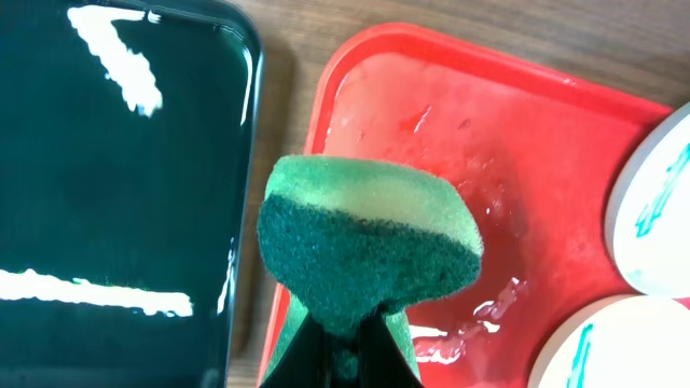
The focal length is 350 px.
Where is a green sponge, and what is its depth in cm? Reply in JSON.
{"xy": [370, 240], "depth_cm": 7.2}
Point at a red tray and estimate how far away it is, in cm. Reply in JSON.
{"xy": [432, 104], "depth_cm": 23.0}
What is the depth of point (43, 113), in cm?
19.0
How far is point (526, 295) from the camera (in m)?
0.291
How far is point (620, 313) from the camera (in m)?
0.303
